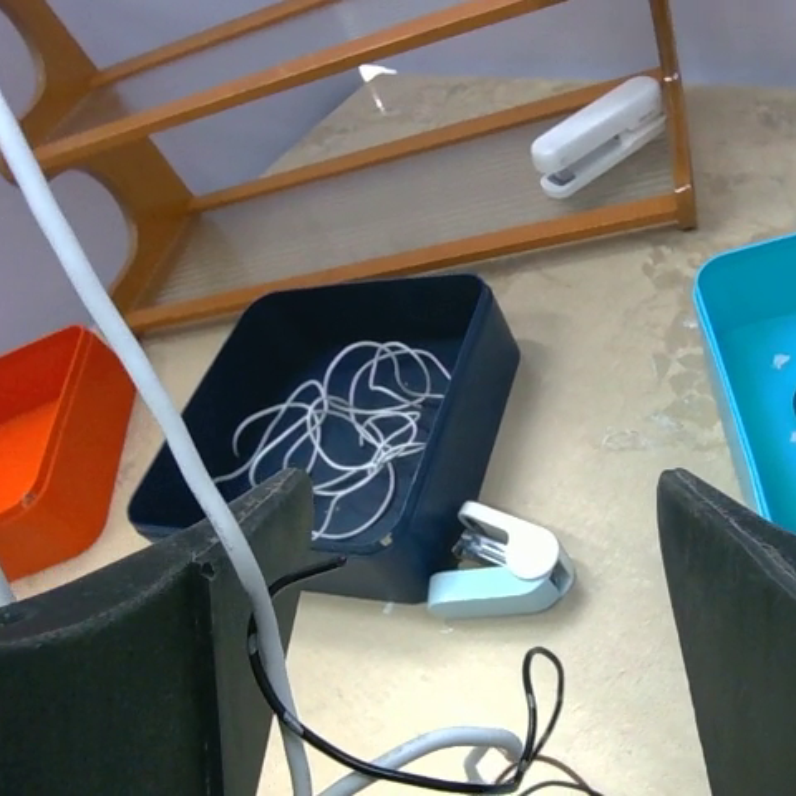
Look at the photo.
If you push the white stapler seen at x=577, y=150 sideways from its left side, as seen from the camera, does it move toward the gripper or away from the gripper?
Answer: away from the gripper
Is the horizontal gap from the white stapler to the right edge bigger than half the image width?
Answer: no
